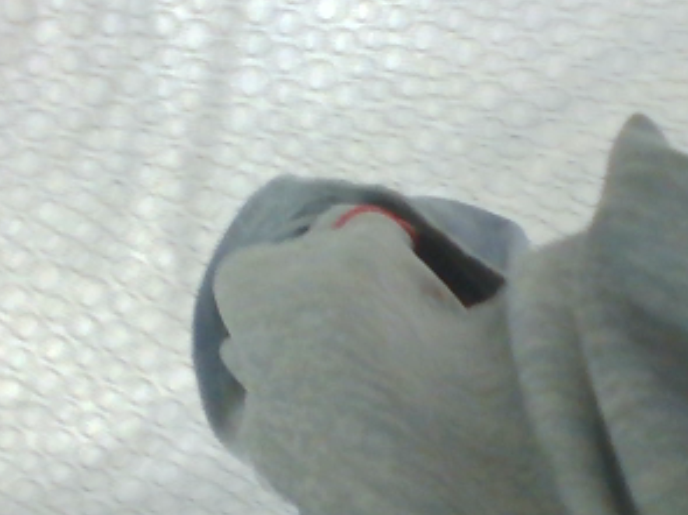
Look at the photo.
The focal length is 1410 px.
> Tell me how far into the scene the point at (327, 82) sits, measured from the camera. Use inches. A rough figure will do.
26
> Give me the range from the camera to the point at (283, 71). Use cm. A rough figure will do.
67
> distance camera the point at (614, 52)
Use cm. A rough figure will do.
68
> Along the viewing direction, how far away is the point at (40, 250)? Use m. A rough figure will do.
0.67
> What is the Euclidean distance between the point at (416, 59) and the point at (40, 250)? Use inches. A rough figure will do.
8
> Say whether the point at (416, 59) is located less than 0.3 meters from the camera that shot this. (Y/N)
N
